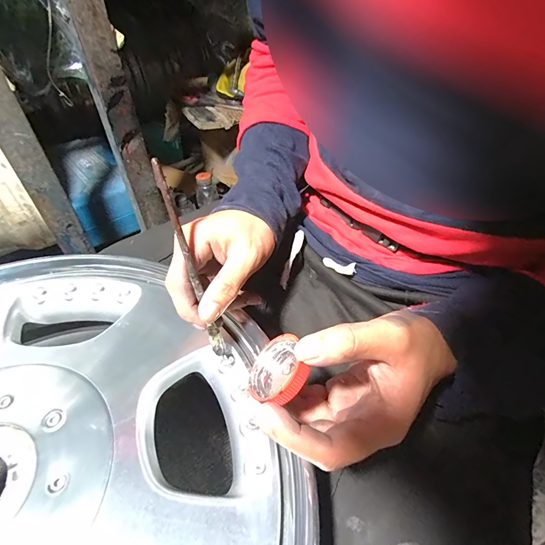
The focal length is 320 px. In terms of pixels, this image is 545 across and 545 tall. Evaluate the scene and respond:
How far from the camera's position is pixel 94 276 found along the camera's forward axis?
36.5 cm

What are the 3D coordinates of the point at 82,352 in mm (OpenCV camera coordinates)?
(-168, 71, 285)

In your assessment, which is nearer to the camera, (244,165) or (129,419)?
(129,419)

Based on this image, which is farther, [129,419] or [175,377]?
[175,377]

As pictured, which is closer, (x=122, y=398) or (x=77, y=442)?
(x=77, y=442)

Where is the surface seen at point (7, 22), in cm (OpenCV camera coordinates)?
(-43.3, -40.9, 52.9)

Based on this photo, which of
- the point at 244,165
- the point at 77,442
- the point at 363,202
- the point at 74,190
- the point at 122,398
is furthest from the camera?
the point at 74,190

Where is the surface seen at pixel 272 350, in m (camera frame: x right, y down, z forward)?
(0.000, 0.055, 0.225)

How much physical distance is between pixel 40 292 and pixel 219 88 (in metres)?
0.676

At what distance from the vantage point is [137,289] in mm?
355

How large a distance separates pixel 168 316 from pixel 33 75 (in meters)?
0.579

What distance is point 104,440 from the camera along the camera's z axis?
0.235 meters

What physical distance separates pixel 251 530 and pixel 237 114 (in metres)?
0.787

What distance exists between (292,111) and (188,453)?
1.390 ft

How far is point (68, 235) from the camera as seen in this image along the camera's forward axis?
1.831ft

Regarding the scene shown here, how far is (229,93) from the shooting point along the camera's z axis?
81.6 cm

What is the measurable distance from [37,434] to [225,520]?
0.150 m

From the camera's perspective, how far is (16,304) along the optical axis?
34.1 cm

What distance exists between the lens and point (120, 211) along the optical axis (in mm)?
709

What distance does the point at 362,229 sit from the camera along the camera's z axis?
1.074 ft

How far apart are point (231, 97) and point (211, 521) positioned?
85.3 centimetres

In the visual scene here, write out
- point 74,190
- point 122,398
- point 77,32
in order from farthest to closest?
point 74,190 → point 77,32 → point 122,398

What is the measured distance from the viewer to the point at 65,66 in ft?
1.826
